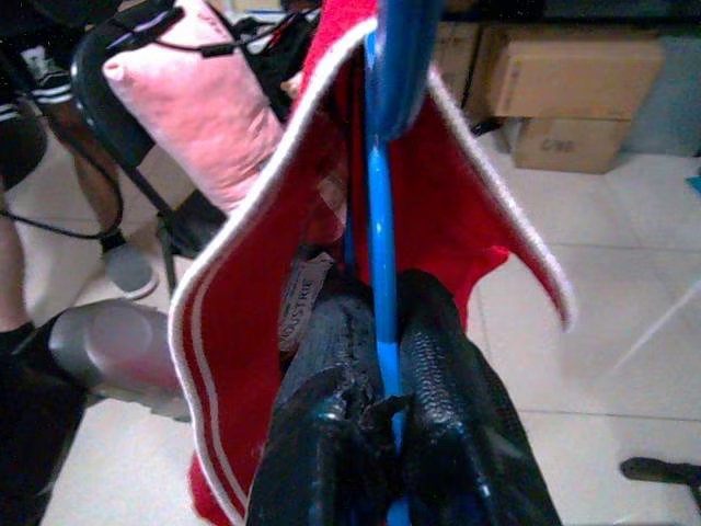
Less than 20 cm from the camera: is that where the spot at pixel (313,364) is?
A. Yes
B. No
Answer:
A.
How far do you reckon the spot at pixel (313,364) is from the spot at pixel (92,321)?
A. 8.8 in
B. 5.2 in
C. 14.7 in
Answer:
C.
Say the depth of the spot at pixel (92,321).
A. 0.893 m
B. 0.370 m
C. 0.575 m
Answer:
B.
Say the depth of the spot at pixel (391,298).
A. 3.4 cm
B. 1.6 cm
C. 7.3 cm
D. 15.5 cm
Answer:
C.
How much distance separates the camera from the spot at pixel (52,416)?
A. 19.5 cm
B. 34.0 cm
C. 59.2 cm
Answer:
B.
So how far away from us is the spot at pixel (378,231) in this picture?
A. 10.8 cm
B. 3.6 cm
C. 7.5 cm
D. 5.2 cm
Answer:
C.
